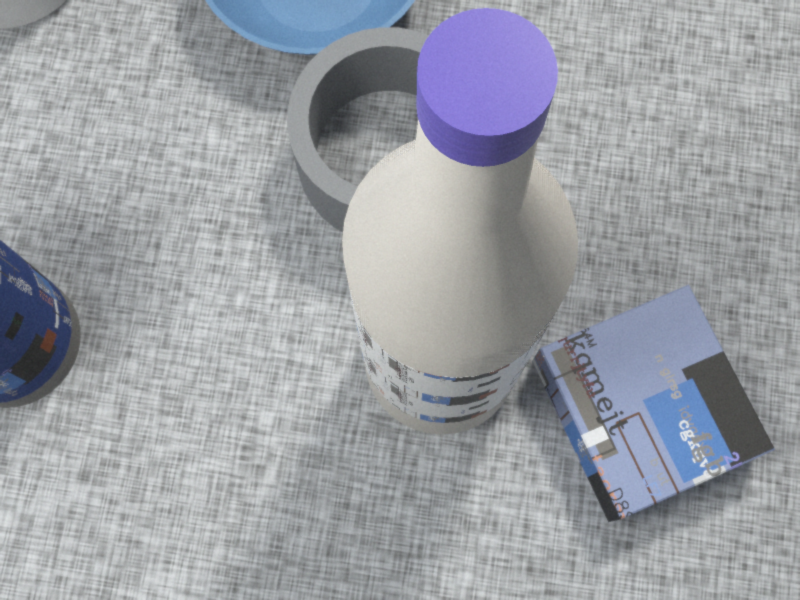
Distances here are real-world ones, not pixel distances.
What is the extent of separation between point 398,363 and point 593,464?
150 mm

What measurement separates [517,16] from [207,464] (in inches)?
13.03

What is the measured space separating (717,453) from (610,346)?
0.222ft

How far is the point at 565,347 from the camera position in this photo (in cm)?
47.8

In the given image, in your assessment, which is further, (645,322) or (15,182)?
(15,182)

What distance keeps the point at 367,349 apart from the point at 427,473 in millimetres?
121

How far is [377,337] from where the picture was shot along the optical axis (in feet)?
1.136

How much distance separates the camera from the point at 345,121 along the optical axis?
543 mm

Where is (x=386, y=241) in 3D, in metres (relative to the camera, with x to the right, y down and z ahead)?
(-0.004, -0.017, 0.299)

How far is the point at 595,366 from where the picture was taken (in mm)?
476

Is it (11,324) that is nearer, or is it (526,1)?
(11,324)

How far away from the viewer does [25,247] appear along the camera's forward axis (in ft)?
1.724

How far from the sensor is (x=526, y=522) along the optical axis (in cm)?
48.8

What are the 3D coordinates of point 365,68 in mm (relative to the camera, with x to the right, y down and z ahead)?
(-18, -117, 519)

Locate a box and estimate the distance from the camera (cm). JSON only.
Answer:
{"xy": [650, 403], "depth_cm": 47.1}

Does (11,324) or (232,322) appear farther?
(232,322)

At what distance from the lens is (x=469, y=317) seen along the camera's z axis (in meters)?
0.304

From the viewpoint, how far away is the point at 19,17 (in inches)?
21.53
